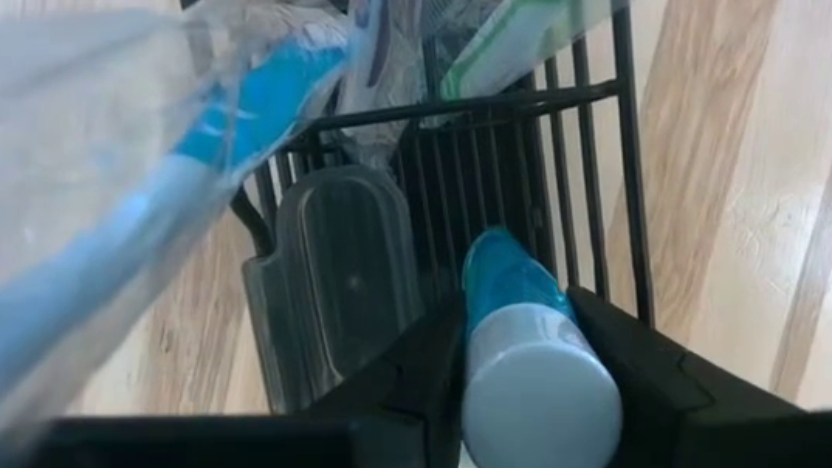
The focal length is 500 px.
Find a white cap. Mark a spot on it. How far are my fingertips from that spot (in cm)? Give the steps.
Where the fingertips would meet: pixel (520, 303), depth ≈ 11.0 cm
White cap: pixel (541, 412), depth ≈ 6.8 cm
Forward = object depth − fingertip depth = 6.8 − 11.0 = -4.2 cm
Right of the fingertips ≈ -0.1 cm
Down from the fingertips ≈ 0.8 cm
Straight-line distance = √(forward² + right² + down²) = √((-4.2)² + (-0.1)² + 0.8²) = 4.3 cm
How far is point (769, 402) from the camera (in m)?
0.062
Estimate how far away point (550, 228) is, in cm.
18.8
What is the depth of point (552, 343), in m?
0.068
